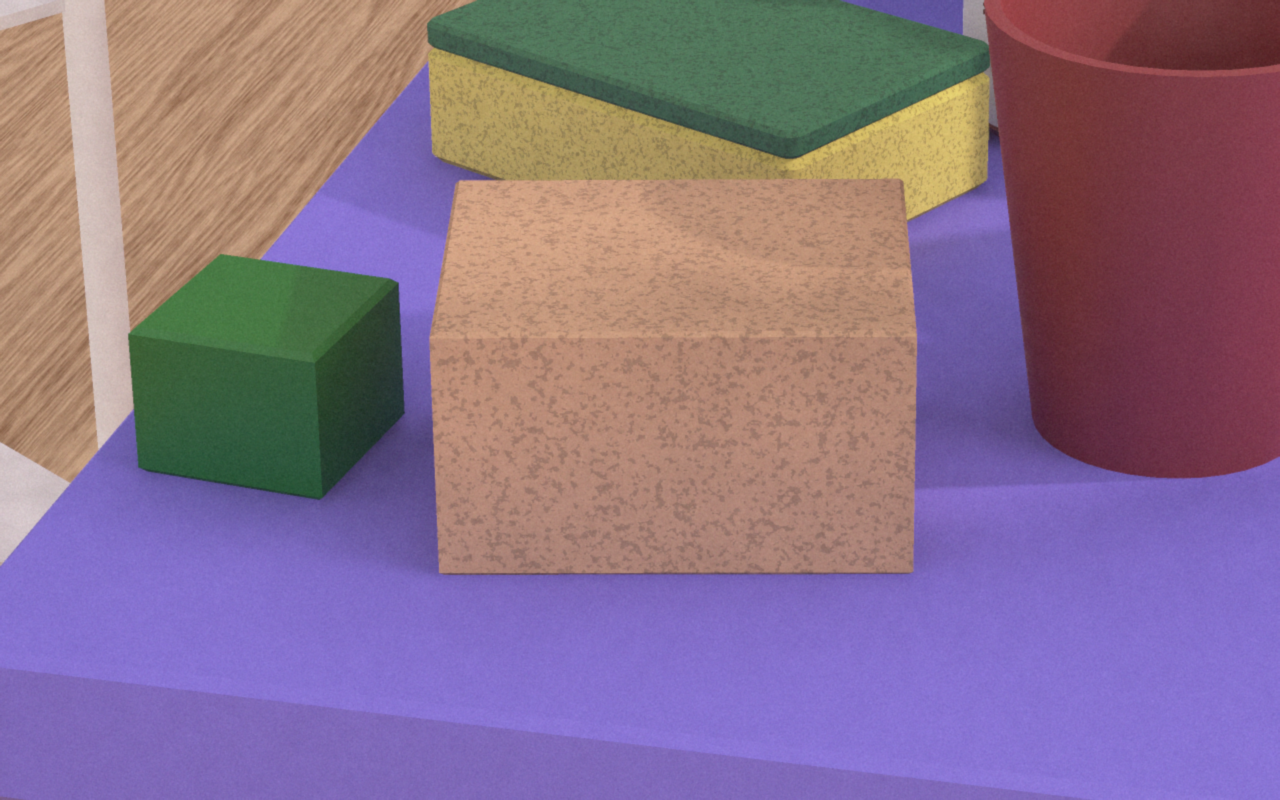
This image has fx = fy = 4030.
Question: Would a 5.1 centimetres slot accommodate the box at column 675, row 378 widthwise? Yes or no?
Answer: No.

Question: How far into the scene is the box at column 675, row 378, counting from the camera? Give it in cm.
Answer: Somewhere near 69.2 centimetres.

